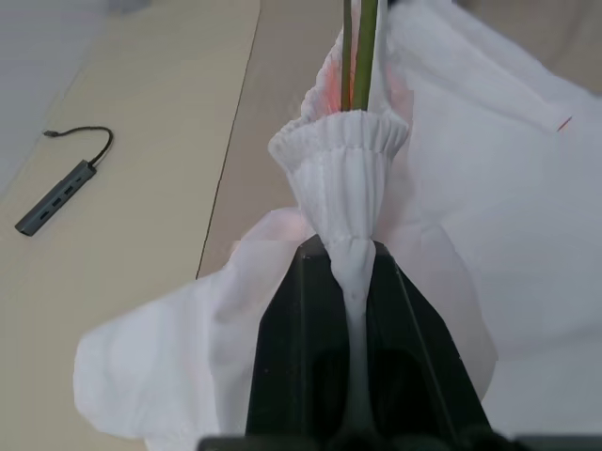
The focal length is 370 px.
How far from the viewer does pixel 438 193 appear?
255 mm

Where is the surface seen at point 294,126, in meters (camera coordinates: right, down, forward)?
(-0.002, -0.023, 0.083)

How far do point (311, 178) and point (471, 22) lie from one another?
35.0cm

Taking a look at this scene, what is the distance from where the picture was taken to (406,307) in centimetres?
6.4

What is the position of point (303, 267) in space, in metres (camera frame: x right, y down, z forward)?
(0.000, 0.008, 0.071)

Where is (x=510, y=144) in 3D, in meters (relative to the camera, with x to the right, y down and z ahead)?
(0.148, -0.060, 0.261)

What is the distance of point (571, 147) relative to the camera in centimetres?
24.2

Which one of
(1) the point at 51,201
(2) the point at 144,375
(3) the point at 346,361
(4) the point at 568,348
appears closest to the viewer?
(3) the point at 346,361

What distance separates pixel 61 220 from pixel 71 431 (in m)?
0.26

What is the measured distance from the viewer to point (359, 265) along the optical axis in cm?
6.9

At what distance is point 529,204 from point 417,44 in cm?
20.2

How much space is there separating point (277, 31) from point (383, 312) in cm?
50.7

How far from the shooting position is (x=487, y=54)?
306 millimetres

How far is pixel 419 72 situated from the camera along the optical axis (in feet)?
1.09

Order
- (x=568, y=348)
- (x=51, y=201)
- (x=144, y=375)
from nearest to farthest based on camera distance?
(x=568, y=348)
(x=144, y=375)
(x=51, y=201)

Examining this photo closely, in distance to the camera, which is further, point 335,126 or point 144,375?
point 144,375

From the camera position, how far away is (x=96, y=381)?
268 millimetres

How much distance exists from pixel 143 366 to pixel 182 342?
38mm

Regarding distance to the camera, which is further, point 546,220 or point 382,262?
point 546,220

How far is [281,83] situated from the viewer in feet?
1.37

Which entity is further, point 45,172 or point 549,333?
point 45,172

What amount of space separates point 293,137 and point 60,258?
0.41 metres

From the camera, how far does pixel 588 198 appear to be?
22.2cm
